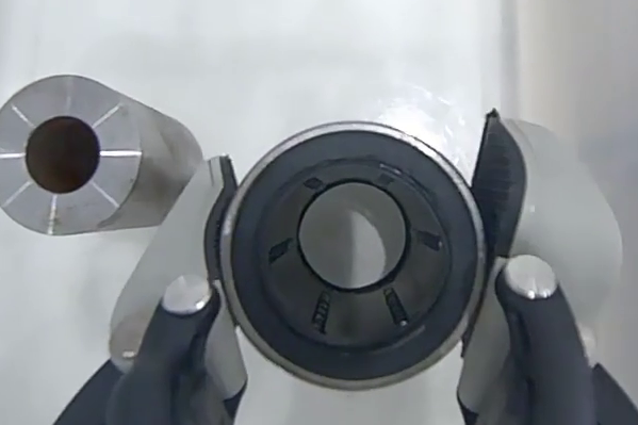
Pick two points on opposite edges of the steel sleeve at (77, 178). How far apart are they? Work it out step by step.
Physical size ≈ 3.6 cm
Edge pixels: (50, 233), (119, 94)
Size in the image = √((119 − 50)² + (233 − 94)²) = 155 px
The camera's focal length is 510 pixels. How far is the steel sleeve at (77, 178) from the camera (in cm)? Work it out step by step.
Depth = focal length × physical size ÷ size in the image = 510 × 3.6 ÷ 155 = 11.8 cm
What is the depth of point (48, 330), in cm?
16.6
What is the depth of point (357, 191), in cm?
10.5
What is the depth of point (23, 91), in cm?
12.1
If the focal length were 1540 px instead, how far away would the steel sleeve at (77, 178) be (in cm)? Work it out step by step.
Depth = focal length × physical size ÷ size in the image = 1540 × 3.6 ÷ 155 = 35.8 cm
